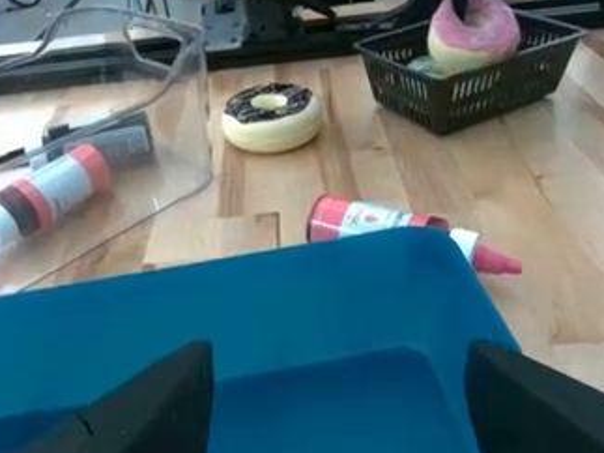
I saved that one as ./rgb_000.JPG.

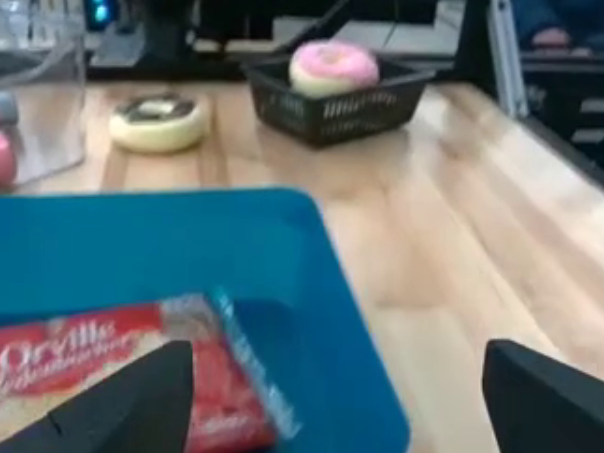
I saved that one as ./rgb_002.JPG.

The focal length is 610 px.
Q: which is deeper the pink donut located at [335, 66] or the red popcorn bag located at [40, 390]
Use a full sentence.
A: Measured from the camera, the farther of the pink donut located at [335, 66] and the red popcorn bag located at [40, 390] is the pink donut.
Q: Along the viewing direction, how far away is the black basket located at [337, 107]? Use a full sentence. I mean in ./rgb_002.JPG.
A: From where the picture was taken, the black basket located at [337, 107] is about 535 mm away.
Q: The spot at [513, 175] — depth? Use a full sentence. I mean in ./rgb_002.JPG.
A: From the lens, the spot at [513, 175] is about 523 mm away.
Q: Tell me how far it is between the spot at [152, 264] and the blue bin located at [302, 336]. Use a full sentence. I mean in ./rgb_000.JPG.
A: The direct distance between the spot at [152, 264] and the blue bin located at [302, 336] works out to 133 mm.
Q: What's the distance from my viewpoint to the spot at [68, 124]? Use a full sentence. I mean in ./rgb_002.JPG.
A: The photo places the spot at [68, 124] at a depth of 467 mm.
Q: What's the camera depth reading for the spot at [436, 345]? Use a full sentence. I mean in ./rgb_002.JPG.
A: The distance from the camera to the spot at [436, 345] comes out to 326 mm.
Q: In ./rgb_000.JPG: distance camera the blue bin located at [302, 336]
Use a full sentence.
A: Relative to the camera, the blue bin located at [302, 336] sits at a depth of 293 mm.
